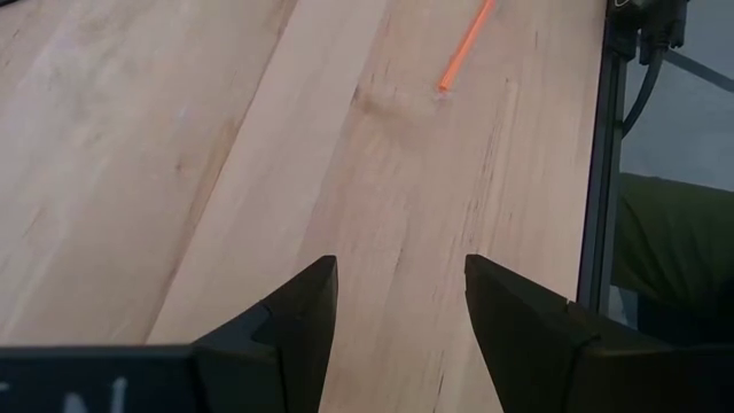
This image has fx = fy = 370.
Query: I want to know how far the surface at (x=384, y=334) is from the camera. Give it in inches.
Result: 6.8 in
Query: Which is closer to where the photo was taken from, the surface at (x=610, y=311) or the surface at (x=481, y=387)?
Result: the surface at (x=481, y=387)
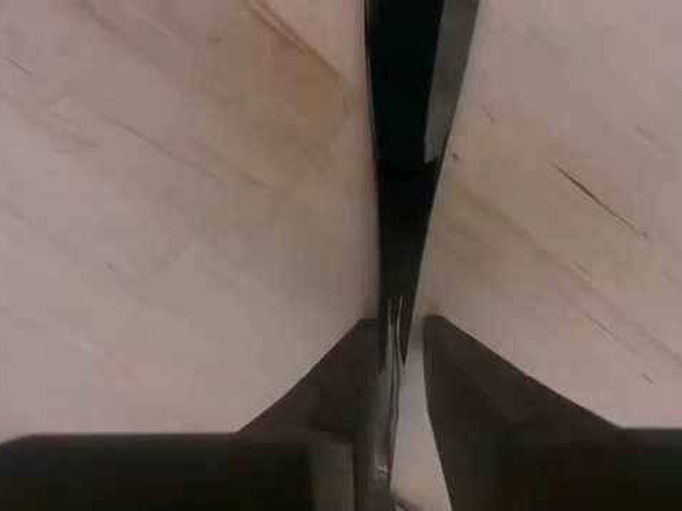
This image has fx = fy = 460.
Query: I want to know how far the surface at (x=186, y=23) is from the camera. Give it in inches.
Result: 2.8 in
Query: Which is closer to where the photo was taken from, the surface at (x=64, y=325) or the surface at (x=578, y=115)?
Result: the surface at (x=578, y=115)
